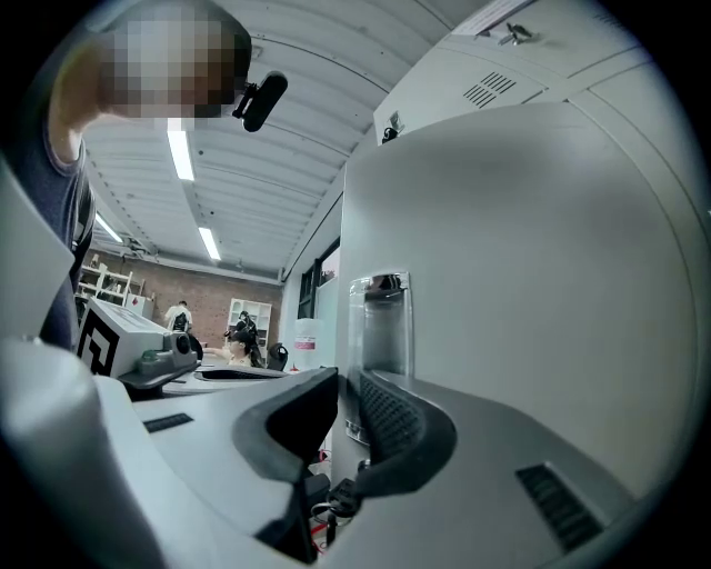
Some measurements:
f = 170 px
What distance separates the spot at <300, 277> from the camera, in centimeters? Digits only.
378.5
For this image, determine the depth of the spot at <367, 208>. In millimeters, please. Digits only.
127
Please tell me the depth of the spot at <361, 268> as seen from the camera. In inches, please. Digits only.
4.7
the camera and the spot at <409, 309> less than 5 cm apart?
no
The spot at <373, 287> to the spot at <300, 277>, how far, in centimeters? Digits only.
388.0
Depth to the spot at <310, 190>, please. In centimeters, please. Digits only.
190.4
